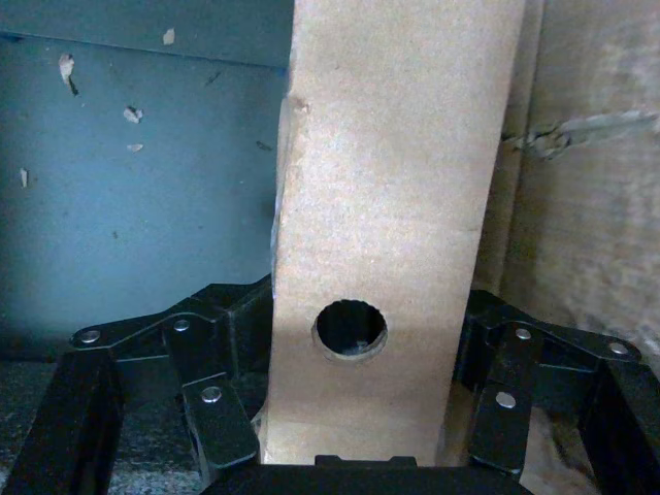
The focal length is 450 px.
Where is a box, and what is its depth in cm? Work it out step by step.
Pixel: (382, 237)
Edges: (277, 218), (479, 241)
Span in the image = √((479 - 277)² + (241 - 218)²) = 203 px
True span ≈ 5.3 cm
Distance from the camera = focal length · true span / span in the image = 450 · 5.3 / 203 = 11.7 cm
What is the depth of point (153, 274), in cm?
27.5
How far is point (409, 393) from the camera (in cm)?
12.5
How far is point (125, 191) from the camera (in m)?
0.263
